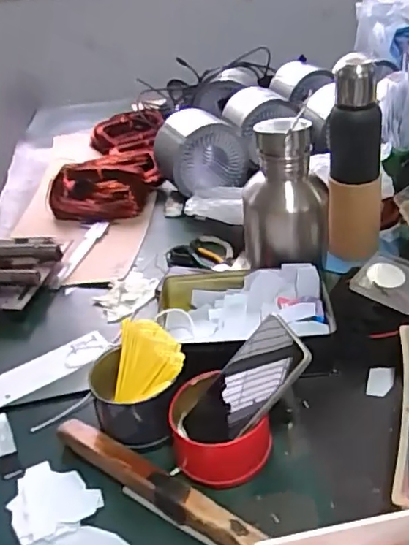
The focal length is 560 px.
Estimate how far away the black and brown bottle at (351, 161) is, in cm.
83.2
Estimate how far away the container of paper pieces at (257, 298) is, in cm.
73.8
